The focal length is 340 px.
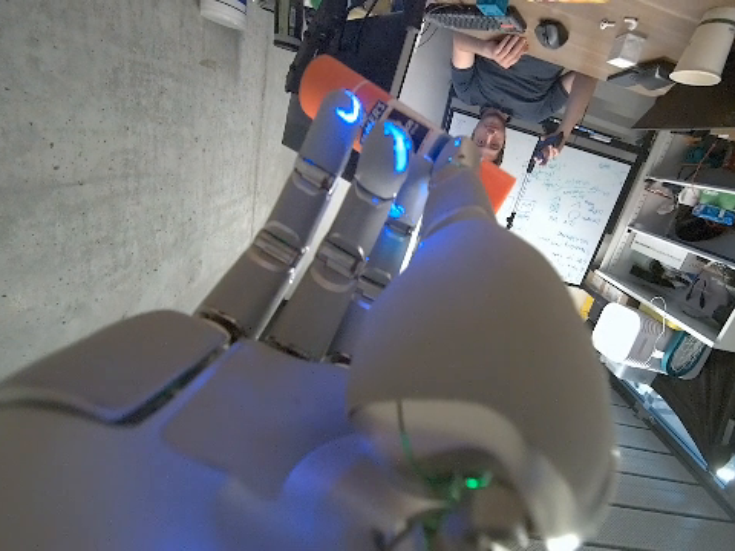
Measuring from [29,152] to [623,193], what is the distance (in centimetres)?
252.5

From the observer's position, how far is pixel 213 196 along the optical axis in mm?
1230

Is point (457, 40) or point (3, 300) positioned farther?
point (457, 40)

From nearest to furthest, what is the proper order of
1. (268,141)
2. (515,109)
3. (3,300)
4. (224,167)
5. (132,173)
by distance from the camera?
(3,300), (132,173), (224,167), (515,109), (268,141)

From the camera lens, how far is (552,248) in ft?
6.796

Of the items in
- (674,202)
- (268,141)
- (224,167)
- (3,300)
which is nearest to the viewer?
(3,300)

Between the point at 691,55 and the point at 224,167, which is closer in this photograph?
the point at 691,55

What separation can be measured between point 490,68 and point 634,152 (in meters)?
1.151

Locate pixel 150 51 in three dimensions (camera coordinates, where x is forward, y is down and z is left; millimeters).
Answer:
(804, -448, 461)

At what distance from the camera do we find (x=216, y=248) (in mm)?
1330

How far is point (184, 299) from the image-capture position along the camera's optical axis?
1162mm

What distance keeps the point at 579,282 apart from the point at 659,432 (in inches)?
40.43

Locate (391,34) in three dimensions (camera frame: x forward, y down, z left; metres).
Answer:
(0.790, -0.511, -0.060)

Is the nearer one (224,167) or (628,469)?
(224,167)

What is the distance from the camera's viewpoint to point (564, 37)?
0.886m

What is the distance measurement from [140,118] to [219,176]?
1.415ft

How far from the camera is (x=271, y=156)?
1.770m

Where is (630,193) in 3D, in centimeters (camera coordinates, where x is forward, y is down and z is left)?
(194.5, -47.1, -163.6)

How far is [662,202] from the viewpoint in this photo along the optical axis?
192.3 cm

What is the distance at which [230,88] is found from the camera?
3.922 ft

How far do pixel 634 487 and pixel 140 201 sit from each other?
238.1cm

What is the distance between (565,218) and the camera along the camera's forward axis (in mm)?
1998

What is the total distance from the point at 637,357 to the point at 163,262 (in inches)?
88.70
